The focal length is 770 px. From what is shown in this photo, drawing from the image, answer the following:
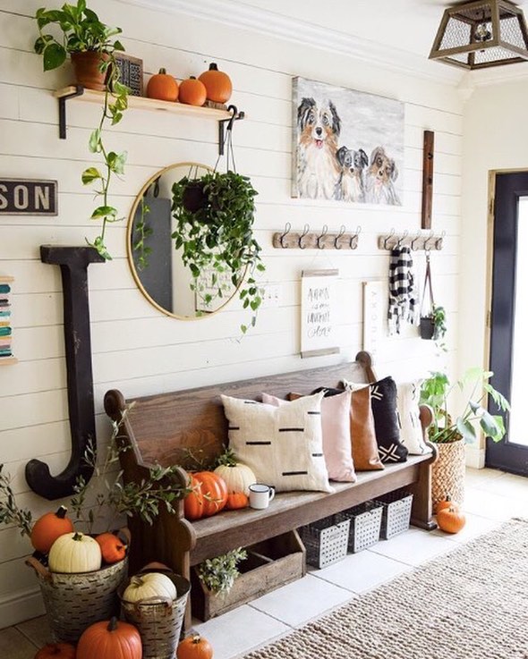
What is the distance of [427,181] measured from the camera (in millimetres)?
4508

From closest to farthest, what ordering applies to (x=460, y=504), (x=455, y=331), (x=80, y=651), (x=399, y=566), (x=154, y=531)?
(x=80, y=651) < (x=154, y=531) < (x=399, y=566) < (x=460, y=504) < (x=455, y=331)

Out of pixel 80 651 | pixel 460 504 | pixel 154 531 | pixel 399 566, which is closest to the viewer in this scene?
pixel 80 651

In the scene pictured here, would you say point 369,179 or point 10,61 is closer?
point 10,61

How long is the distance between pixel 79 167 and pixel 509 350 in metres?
2.92

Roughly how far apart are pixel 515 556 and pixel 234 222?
6.58ft

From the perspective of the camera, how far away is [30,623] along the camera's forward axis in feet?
9.64

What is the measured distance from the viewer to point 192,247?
324 cm

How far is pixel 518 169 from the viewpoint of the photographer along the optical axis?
14.9 feet

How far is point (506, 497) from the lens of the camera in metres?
4.36

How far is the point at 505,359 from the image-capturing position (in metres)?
4.73

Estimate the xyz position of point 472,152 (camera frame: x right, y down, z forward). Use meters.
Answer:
(1.29, -1.09, 4.73)

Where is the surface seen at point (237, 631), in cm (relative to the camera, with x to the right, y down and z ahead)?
(-10, 113, 288)

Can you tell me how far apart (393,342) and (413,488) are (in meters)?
0.90

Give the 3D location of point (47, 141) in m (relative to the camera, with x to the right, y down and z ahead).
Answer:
(-0.81, -0.70, 2.87)

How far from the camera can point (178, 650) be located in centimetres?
261

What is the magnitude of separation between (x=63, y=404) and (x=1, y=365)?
0.32 metres

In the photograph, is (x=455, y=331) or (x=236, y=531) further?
(x=455, y=331)

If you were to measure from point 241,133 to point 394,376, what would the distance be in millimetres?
1740

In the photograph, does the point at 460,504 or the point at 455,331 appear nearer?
the point at 460,504

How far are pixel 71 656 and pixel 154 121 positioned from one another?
206 cm

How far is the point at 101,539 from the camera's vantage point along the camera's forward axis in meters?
2.69

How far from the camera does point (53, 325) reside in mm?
2943
